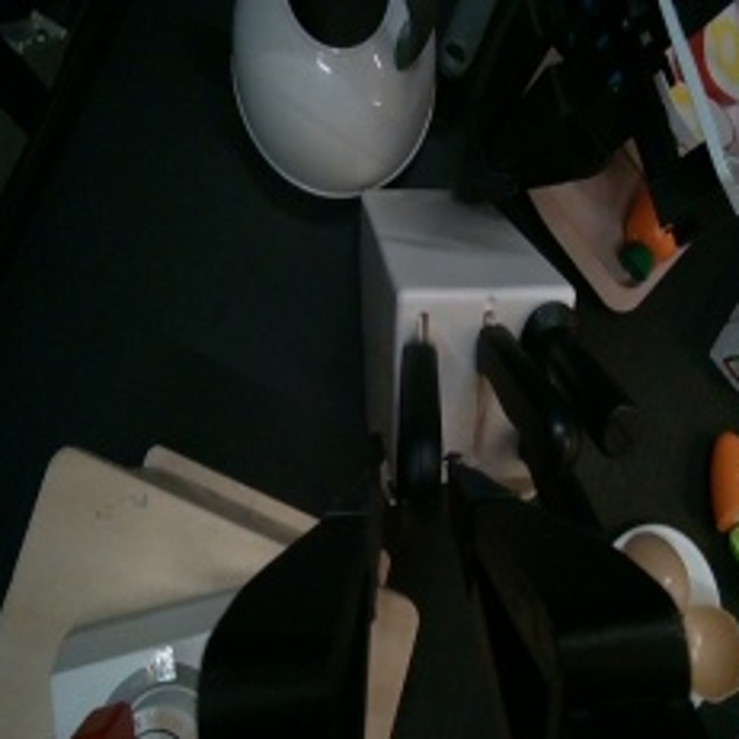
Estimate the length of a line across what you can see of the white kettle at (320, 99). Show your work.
Physical size ≈ 11.4 cm
Endpoints: (238, 99), (433, 99)
Apparent size = 433 − 238 = 195 px
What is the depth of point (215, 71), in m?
0.307
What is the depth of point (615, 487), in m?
0.334
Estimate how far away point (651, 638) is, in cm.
7.3
